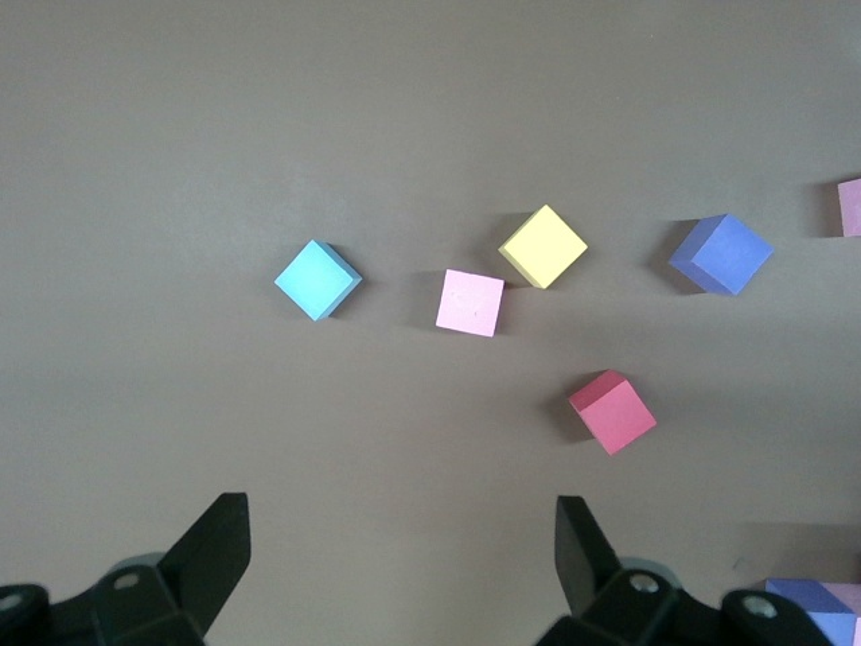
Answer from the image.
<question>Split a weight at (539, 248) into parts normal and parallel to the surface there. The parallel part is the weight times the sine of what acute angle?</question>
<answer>1 deg</answer>
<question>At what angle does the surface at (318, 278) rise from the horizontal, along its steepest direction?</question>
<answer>1 deg</answer>
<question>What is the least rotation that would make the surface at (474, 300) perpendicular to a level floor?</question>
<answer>89 deg</answer>
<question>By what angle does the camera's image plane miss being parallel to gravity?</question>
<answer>84 deg</answer>
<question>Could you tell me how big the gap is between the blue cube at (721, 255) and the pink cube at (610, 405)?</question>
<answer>126 mm</answer>
